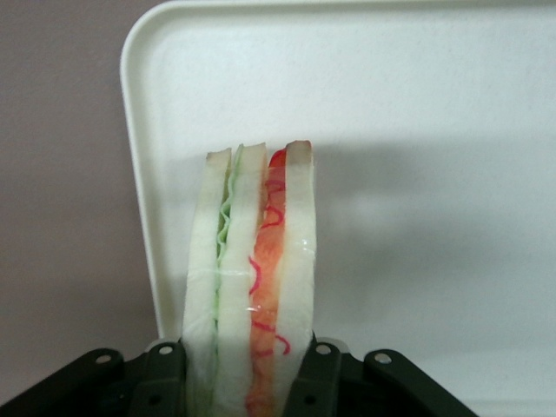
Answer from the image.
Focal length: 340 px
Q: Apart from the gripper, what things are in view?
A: A sandwich, a pale tray and a greyish-brown surface.
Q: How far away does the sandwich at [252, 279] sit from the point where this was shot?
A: 12.2 cm
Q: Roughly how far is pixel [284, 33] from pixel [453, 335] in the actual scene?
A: 21.2 cm
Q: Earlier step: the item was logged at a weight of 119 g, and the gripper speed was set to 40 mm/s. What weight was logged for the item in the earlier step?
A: The logged weight was 119 g.
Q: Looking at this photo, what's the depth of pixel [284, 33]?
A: 16.9 cm
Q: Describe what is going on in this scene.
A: A black gripper reaches in from the bottom of the photo, with its fingers on either side of a layered sandwich with green and orange-red fillings. The sandwich is over a pale tray with rounded corners, which rests on a greyish-brown surface.
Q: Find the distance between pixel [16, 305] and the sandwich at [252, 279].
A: 19.5 cm
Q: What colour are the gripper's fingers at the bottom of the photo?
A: The gripper's fingers are black.
